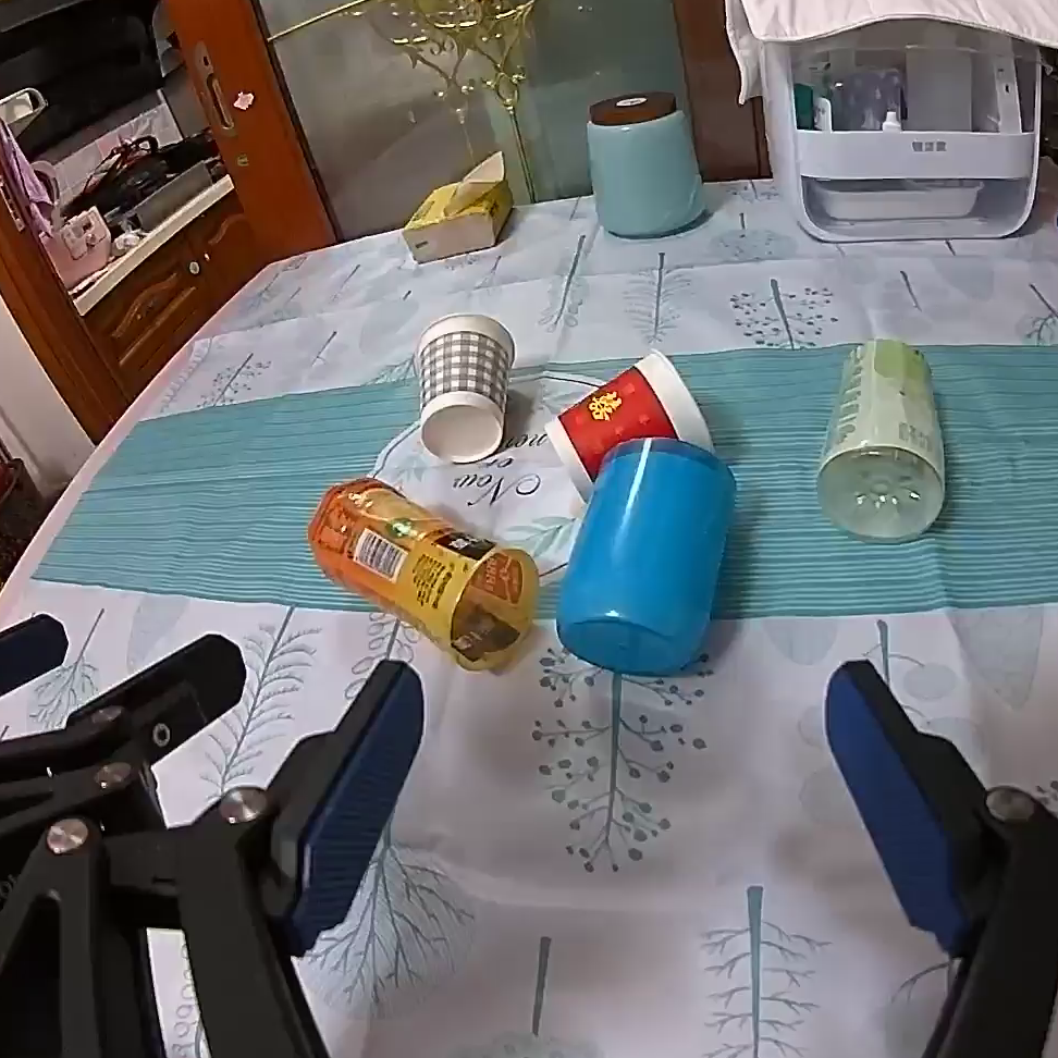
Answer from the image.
Someone behind the camera is looking at the grey checked paper cup at <460, 353>. Which way should they turn their head to see the red paper cup at <649, 403>, right or left? Answer: right
If a depth cutoff kept only the closer of the blue plastic cup at <642, 569> and the grey checked paper cup at <460, 353>, would the blue plastic cup at <642, 569> be kept? Answer: yes
If crop_x is updated from the red paper cup at <649, 403>'s center x to the grey checked paper cup at <460, 353>'s center x, does the crop move toward the right or left? Answer: left
